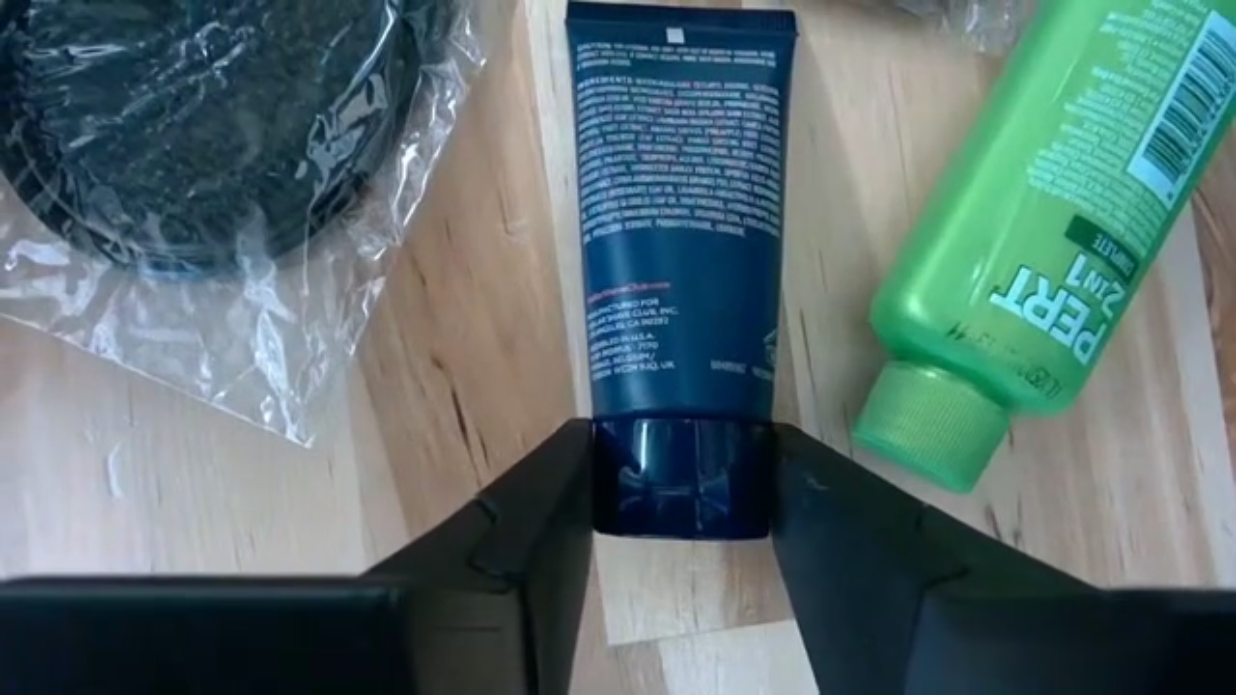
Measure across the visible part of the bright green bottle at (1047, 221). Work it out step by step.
Actual size ≈ 3.5 cm
Endpoints: (949, 167), (1143, 275)
Size in pixels = √((1143 - 949)² + (275 - 167)²) = 222 px
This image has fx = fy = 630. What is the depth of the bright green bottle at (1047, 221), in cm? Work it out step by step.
Depth = focal length × actual size / size in pixels = 630 × 3.5 / 222 = 9.9 cm
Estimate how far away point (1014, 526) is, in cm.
12.1
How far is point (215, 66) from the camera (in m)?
0.111
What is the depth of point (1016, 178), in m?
0.101
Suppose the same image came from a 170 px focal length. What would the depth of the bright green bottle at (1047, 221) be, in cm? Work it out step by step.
Depth = focal length × actual size / size in pixels = 170 × 3.5 / 222 = 2.7 cm
